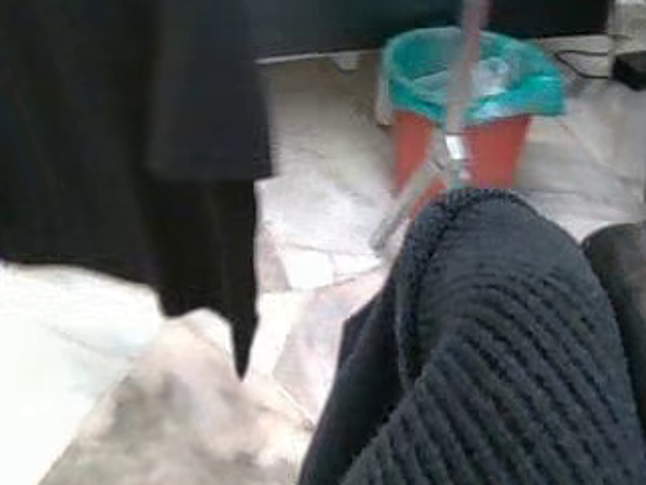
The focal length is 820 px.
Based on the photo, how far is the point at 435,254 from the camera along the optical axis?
0.080 metres

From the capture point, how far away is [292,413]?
3.416 ft

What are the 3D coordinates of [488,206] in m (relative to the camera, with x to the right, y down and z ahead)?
(0.017, -0.004, 0.083)

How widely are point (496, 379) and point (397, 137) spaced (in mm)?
1277

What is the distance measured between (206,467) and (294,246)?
418 millimetres

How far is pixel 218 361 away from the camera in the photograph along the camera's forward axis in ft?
3.630

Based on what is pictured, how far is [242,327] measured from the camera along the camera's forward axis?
0.931m

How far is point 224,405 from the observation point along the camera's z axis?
105.1 centimetres

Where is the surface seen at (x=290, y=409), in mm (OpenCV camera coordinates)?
(-39, 213, 1046)

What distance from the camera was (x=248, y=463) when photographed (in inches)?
38.68

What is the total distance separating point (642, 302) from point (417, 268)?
22 millimetres

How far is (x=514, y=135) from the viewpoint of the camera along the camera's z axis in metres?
1.253

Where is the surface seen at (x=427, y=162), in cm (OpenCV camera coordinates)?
(13.5, -10.3, 103.9)

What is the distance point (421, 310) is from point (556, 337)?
0.64 inches

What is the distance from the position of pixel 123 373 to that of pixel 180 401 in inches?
3.51

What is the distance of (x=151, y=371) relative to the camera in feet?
3.582

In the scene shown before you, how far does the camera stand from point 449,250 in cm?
7.8
